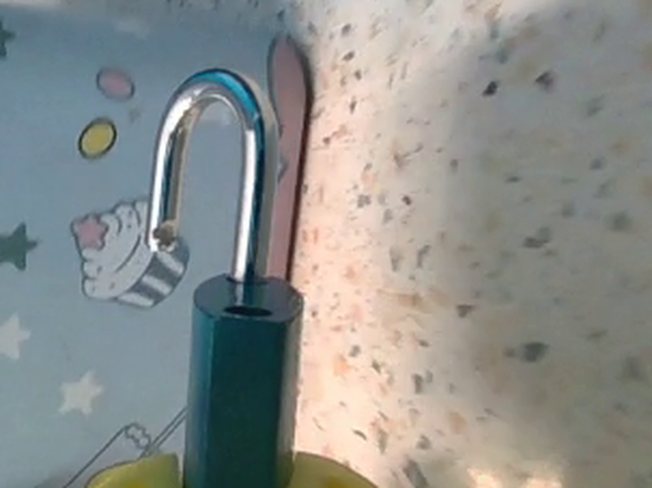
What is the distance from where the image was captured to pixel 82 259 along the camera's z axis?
0.392 ft

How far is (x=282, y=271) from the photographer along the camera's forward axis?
143mm

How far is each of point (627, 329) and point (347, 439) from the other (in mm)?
54

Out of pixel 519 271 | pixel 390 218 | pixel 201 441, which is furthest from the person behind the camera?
pixel 390 218

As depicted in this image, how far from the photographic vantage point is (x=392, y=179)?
123mm

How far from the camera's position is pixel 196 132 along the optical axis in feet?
0.416

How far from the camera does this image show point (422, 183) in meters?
0.117

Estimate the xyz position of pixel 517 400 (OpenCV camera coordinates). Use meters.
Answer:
(0.022, 0.018, 0.103)

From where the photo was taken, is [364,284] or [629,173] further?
[364,284]

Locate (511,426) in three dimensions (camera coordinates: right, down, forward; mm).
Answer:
(22, 22, 104)

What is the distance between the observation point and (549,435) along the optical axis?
9.9 cm

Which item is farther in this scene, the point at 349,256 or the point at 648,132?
the point at 349,256

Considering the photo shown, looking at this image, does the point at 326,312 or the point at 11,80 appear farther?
the point at 326,312

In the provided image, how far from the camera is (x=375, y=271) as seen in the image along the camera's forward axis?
126 mm

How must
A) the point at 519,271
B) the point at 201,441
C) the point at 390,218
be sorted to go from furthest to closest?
the point at 390,218 → the point at 519,271 → the point at 201,441

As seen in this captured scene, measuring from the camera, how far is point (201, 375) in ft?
0.272

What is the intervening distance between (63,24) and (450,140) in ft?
0.183

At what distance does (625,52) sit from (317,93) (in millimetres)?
58

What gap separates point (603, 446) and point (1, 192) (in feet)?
0.263

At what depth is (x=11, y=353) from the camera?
0.117m

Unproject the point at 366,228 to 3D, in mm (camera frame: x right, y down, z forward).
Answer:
(6, -2, 127)
